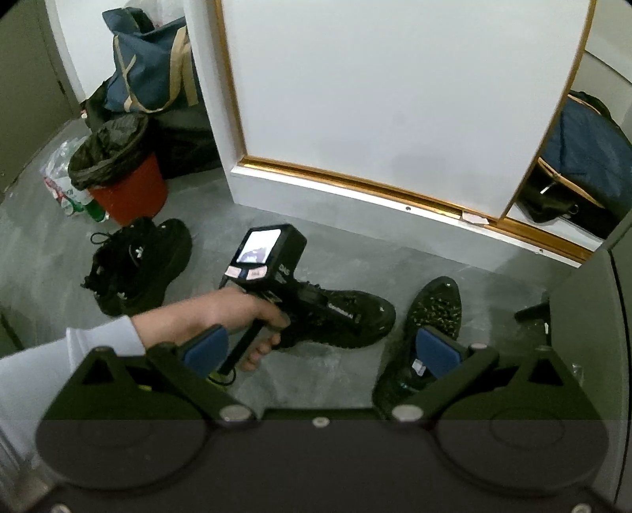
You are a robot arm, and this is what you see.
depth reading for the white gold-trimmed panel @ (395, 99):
0.40 m
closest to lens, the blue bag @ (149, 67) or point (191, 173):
the blue bag @ (149, 67)
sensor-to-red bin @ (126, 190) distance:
0.58 m
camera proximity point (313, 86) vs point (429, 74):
point (429, 74)
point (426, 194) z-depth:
0.54 m
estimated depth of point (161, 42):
0.48 m
